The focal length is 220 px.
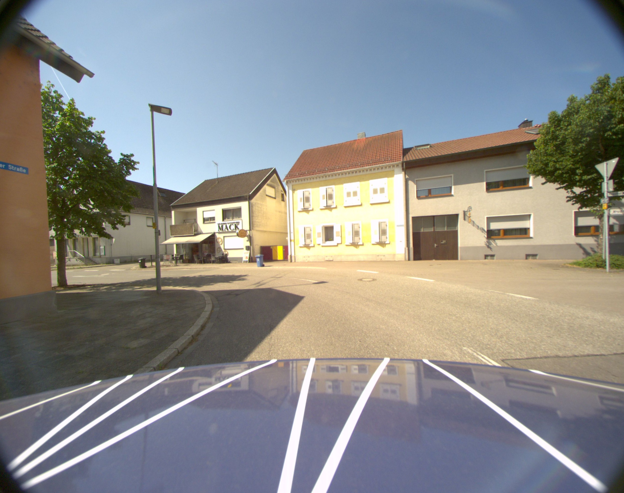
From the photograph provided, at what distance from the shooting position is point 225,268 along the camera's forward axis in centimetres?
1787

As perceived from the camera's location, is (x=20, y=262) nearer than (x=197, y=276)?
Yes

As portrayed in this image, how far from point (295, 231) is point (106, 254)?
84.1 feet

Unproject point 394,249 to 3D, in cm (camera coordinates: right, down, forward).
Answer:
(602, 5, 1632)

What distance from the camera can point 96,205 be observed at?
1024 centimetres

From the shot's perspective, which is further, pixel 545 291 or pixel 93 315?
pixel 545 291

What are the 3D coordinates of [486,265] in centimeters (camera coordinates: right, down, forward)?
(967, 90, 1224)

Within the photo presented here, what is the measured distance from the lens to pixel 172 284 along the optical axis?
36.7ft

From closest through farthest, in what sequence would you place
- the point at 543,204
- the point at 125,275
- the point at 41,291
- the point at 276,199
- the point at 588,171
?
the point at 41,291
the point at 588,171
the point at 543,204
the point at 125,275
the point at 276,199

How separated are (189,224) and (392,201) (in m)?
20.1

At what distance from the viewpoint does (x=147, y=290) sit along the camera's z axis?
360 inches

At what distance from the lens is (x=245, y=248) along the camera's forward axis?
69.7 ft

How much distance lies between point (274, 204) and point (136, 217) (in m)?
21.1

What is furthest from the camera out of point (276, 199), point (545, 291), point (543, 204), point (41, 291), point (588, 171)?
point (276, 199)

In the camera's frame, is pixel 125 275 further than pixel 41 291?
Yes

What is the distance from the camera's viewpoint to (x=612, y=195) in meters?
8.29

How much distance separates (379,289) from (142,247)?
35.5 m

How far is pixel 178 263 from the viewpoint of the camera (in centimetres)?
2424

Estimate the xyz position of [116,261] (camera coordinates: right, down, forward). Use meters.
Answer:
(-25.08, 1.59, 27.95)

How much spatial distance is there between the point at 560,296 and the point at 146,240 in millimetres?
40174

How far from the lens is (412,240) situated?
16015 mm

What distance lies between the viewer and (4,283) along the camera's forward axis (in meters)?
4.47

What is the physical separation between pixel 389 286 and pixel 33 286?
9.63m
